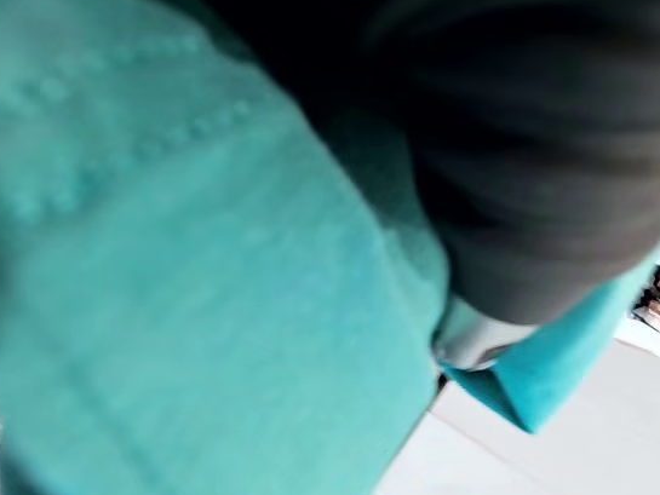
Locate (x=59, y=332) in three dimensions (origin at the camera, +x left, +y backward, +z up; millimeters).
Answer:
(32, -47, -10)

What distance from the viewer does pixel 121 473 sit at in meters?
0.052

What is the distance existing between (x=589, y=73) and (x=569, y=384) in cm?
10.3

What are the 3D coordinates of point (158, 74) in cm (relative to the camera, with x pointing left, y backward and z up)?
(2.4, -5.3, 2.4)

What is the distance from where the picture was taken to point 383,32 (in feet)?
0.217

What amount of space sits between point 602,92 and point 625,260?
0.041m

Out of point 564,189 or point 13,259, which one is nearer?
point 13,259

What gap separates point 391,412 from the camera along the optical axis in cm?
7.8

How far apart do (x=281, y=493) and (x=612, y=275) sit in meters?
0.083

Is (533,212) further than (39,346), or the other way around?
(533,212)

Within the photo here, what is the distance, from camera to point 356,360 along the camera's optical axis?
0.071 metres

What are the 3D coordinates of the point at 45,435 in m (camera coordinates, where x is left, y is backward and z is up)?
(0.035, -0.048, -0.023)

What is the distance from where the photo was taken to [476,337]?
0.300 feet

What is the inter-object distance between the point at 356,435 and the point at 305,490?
0.044ft

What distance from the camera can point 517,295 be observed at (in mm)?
83

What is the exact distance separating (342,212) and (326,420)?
1.53 inches

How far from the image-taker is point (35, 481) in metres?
0.049

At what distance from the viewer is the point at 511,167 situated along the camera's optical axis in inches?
2.66

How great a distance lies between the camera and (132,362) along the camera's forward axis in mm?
51
